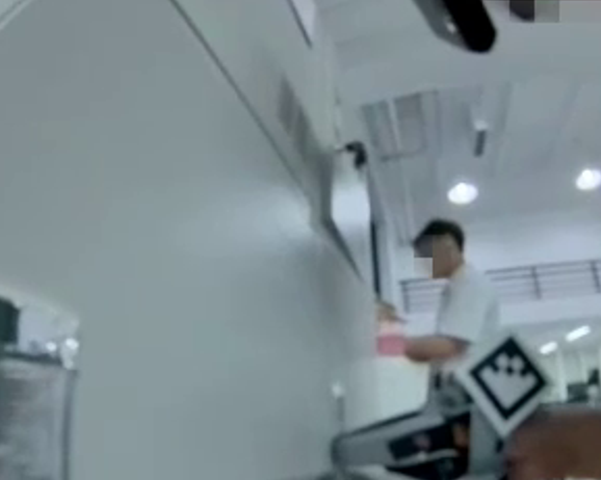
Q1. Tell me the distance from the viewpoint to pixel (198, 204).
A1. 14.4 centimetres

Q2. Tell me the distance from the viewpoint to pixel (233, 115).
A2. 19.4 centimetres

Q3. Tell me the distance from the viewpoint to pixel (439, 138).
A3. 492.6 centimetres

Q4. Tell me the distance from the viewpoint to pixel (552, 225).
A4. 570.0 centimetres

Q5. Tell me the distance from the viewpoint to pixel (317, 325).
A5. 25.5 centimetres

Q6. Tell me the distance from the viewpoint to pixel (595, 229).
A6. 523.0 centimetres

